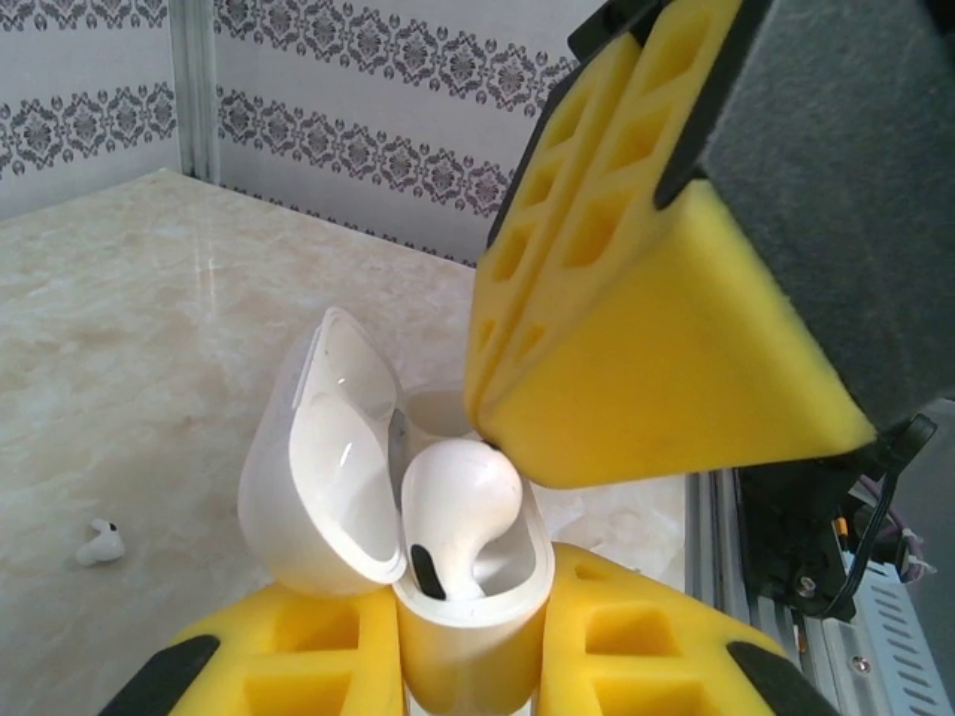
**Question:** Swiping on a touchscreen showing this image from the lid straight over to the white earbud seen at column 463, row 491, would the swipe go right or left?
**Answer:** right

**Question:** Does moving the lid a short way to the right in the image take it farther from the white earbud seen at column 463, row 491?
**Answer:** no

